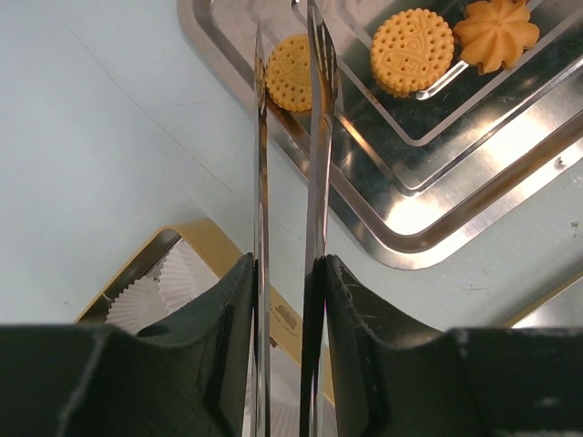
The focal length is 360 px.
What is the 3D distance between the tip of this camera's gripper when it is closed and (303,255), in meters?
0.104

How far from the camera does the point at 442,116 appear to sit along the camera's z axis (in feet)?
0.739

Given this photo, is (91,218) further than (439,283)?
Yes

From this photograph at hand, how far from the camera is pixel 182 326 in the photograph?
0.077 meters

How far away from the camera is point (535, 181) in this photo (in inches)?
8.30

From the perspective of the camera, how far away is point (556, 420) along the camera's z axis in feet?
0.096

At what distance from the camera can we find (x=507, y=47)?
0.206 meters

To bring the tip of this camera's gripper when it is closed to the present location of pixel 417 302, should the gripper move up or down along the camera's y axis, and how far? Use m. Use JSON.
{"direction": "down", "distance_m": 0.037}

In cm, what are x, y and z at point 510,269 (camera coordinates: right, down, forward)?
(13.8, 3.1, 22.5)

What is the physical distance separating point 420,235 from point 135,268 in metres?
0.196

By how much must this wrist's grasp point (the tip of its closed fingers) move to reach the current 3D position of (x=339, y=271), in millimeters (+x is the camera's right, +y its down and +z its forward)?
(17, -1, -29)

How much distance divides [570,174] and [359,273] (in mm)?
143

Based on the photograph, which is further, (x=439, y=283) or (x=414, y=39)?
(x=439, y=283)

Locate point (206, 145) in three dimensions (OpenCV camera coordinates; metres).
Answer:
(-0.065, -0.056, 0.262)

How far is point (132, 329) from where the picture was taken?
26.7 centimetres

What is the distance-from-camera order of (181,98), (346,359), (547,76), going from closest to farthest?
1. (346,359)
2. (547,76)
3. (181,98)

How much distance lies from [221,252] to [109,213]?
0.114m

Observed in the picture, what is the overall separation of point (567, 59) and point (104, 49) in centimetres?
31.7

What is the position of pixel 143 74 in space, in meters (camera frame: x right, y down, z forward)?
(-0.114, -0.111, 0.267)

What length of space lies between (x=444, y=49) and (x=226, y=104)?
146mm

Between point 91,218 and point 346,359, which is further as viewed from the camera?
point 91,218

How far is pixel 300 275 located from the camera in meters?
0.255

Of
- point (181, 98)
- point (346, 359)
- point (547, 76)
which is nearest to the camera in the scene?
point (346, 359)

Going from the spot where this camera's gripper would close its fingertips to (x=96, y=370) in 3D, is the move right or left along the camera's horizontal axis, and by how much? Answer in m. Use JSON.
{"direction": "left", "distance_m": 0.018}

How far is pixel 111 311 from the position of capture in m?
0.259

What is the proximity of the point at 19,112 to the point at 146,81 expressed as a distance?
0.397ft

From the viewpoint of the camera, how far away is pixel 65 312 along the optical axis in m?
0.305
